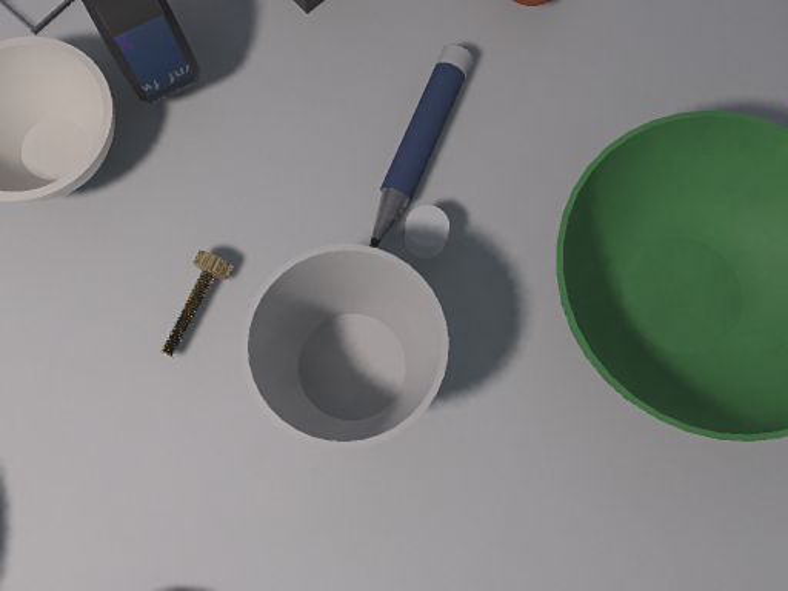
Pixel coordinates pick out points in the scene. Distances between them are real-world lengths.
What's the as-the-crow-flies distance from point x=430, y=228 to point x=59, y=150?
20.8 centimetres
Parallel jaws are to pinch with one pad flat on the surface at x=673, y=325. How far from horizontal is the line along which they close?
90 degrees
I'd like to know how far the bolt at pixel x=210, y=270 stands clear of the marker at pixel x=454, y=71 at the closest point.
7.1 centimetres
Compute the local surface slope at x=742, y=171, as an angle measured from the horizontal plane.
57 degrees
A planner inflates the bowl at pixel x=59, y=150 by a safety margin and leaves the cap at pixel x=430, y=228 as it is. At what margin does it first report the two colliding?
15.4 centimetres
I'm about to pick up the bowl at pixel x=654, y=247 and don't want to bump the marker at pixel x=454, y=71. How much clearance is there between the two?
8.3 centimetres
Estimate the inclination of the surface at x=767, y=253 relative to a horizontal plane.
39 degrees
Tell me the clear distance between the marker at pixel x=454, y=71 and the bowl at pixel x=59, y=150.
13.9 centimetres
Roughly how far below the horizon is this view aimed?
77 degrees
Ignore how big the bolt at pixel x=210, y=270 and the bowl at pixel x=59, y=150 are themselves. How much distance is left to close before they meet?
6.5 centimetres
